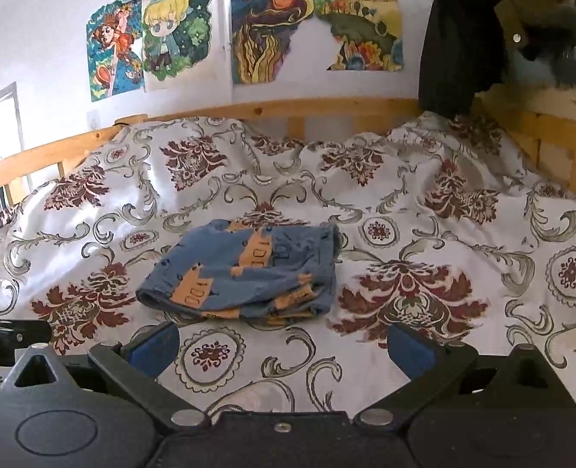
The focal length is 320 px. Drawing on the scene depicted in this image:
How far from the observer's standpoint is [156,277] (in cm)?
33.6

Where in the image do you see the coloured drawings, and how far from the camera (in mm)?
(358, 22), 802 mm

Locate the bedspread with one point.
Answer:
(430, 226)

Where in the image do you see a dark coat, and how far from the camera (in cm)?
(452, 37), 53.6 cm

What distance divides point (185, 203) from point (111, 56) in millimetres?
751

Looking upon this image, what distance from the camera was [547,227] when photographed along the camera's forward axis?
12.11 inches

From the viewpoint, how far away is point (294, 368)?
0.815 feet

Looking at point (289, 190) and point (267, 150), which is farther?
point (267, 150)

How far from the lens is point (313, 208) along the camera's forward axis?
0.597 metres

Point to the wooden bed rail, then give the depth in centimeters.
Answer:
[258, 112], 88.2 centimeters

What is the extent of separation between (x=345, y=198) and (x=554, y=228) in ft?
1.262

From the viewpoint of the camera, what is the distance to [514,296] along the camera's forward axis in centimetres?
28.3

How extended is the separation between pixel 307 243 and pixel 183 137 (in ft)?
1.742

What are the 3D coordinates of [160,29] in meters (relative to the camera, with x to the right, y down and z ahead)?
(-0.416, -0.681, 0.845)

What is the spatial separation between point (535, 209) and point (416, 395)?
1.367 feet

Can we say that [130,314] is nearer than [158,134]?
Yes

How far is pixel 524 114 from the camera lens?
535 mm

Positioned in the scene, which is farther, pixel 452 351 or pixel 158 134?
pixel 158 134

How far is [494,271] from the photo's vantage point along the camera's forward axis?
322 mm

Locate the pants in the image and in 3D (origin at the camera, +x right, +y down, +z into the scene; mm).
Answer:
[243, 271], at (-49, 42, 351)

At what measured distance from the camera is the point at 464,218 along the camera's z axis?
44.0 centimetres

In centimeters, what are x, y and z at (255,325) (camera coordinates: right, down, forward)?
(-3.2, 9.0, 30.8)
